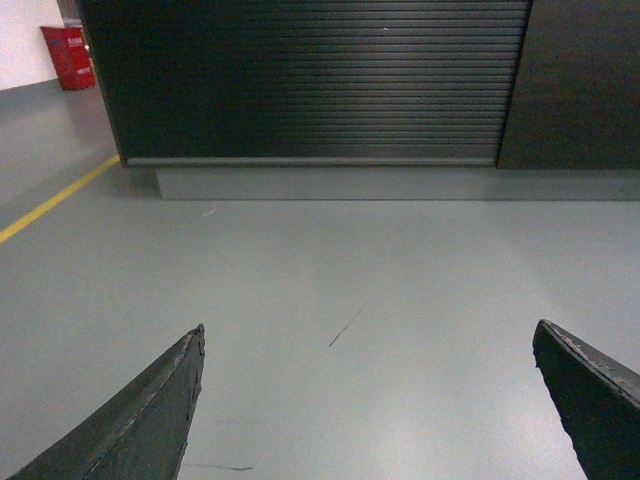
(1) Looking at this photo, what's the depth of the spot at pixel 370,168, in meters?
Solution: Around 1.514 meters.
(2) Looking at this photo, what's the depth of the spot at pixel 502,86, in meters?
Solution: Around 1.249 meters.
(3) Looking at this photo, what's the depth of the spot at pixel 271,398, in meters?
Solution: Around 0.798 meters.
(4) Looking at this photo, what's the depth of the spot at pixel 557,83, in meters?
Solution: Around 1.223 meters.
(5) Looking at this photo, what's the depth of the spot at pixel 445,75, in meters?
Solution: Around 1.263 meters.
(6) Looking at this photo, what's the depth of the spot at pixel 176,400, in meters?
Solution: Around 0.084 meters.
